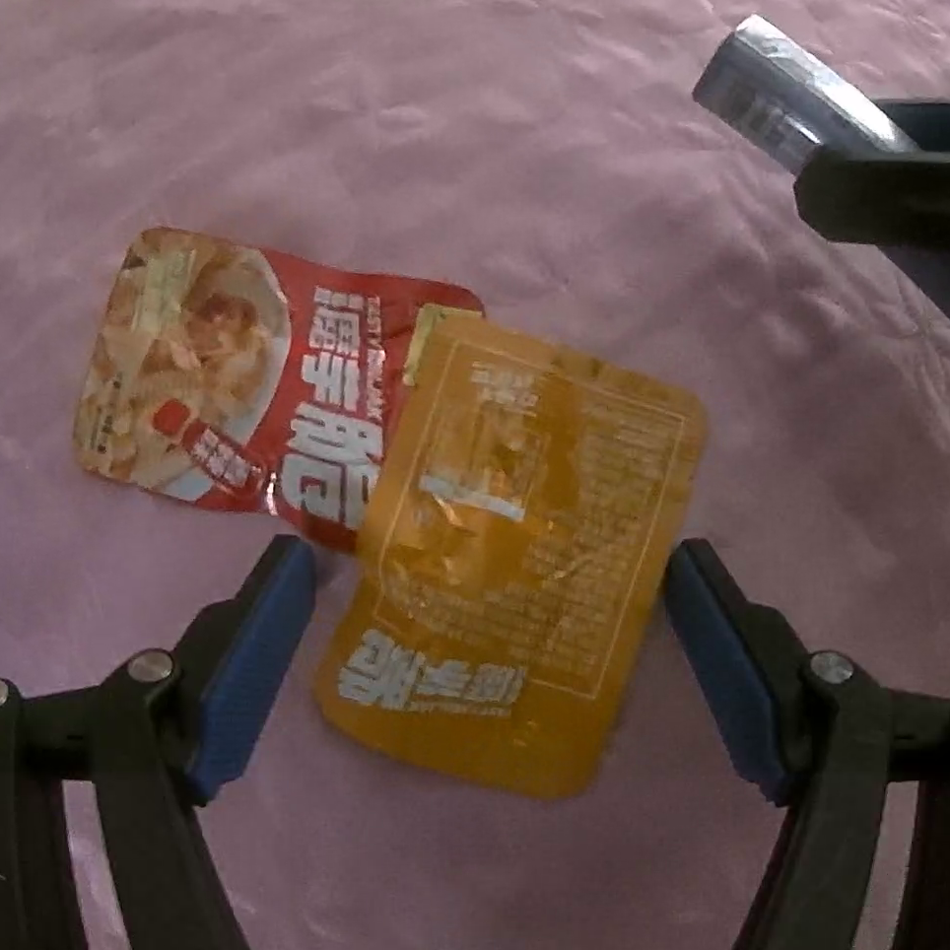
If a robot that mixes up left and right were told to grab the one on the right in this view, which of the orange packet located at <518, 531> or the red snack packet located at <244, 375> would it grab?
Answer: the red snack packet
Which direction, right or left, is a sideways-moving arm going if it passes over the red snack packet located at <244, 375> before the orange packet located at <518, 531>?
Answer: right
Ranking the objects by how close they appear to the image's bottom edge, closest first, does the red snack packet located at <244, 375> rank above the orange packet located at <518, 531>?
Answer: no
